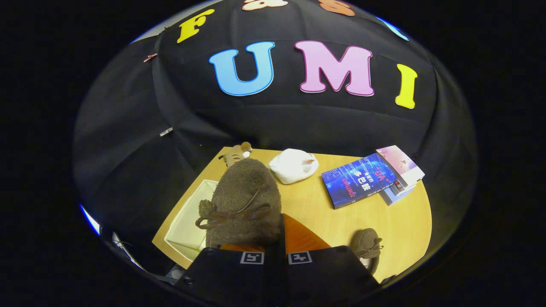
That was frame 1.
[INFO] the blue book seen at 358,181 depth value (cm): 44.6
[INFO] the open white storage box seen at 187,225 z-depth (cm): 30.9
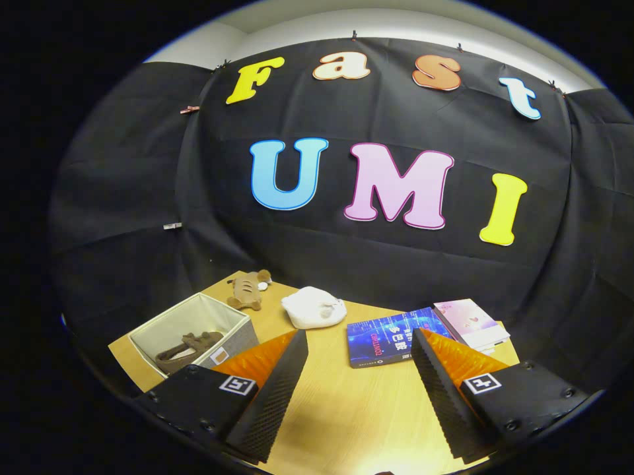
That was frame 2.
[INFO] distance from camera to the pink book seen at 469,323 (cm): 45.2
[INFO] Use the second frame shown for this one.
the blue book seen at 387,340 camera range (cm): 47.7
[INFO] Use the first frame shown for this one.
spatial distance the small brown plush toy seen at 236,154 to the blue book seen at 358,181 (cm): 55.8
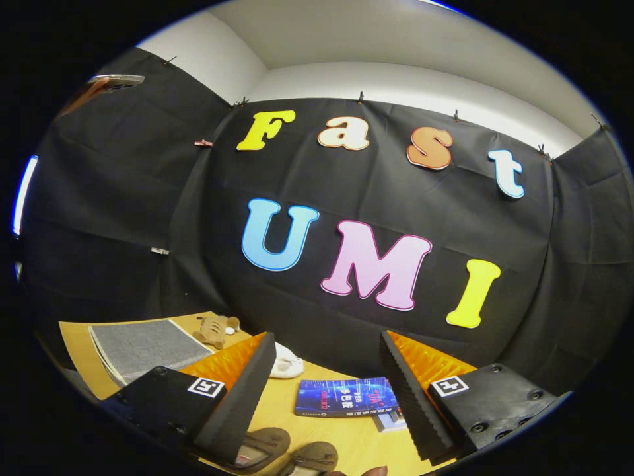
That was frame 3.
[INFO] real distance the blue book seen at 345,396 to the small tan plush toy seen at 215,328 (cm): 52.5
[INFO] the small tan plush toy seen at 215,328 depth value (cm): 67.6
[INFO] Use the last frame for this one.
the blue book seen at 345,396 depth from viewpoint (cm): 42.1
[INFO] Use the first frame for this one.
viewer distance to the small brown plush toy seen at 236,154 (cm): 67.2
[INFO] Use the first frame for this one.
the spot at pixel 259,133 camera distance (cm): 79.3
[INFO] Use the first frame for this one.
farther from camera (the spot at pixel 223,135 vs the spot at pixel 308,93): spot at pixel 223,135
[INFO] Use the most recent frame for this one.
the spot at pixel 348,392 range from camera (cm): 44.3
